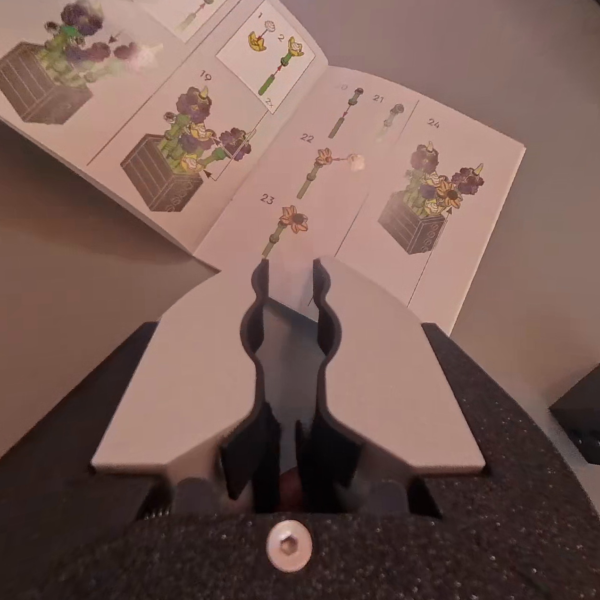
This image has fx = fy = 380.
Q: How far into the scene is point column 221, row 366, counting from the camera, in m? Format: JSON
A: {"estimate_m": 0.083}
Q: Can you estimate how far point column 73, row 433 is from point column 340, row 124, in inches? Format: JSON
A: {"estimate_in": 6.3}
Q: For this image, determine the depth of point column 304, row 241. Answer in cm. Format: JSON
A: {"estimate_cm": 15.5}
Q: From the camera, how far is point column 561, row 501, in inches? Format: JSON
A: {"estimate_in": 2.4}
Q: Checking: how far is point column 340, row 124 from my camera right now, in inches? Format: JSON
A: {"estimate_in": 6.8}
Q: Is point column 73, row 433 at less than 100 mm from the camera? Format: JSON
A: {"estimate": true}
